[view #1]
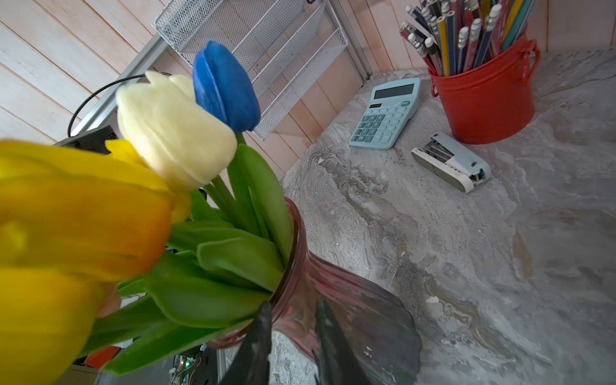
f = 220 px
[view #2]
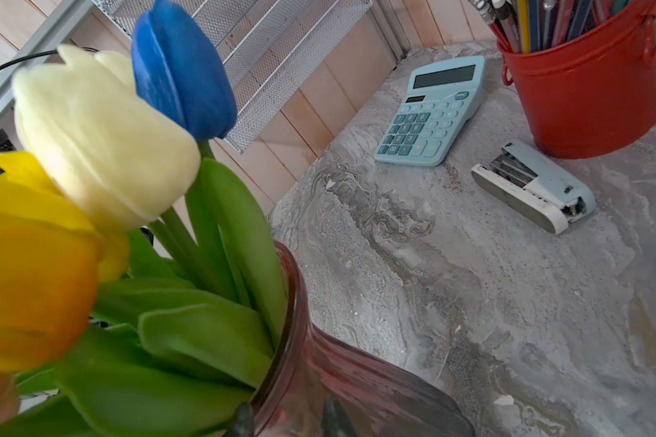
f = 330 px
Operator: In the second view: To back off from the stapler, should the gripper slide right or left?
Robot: left
